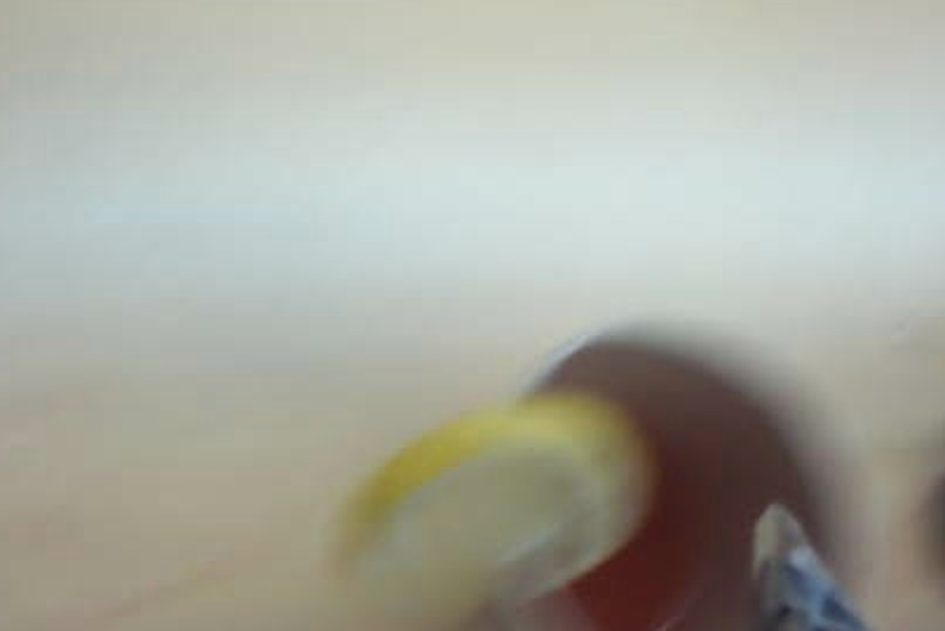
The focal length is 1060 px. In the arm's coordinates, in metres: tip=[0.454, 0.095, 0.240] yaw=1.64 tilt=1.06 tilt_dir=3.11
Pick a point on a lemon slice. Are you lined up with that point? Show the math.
Lemon slice: pixel (491, 498)
Where the gripper would land, going straight down: below the image
Gap right in the image ≈ 0.032 m
Gap up in the image ≈ 0.030 m
Image right, in the arm's axes = (cos(yaw), sin(yaw)) = (cos(1.64), sin(1.64)) = (-0.069, 0.998)
Image up, in the arm's axes = (-sin(yaw), cos(yaw)) = (-0.998, -0.069)
Move = gap right · image right + gap up · image up = 0.032 · (-0.069, 0.998) + 0.030 · (-0.998, -0.069) = (-0.032, 0.030) m
Target = tip + move = (0.454, 0.095) + (-0.032, 0.030) = (0.422, 0.125) m
Length of the move = √((-0.032)² + 0.030²) = 0.044 m
Lined up (within 0.02 m)? 0.044 ≥ 0.02, so no
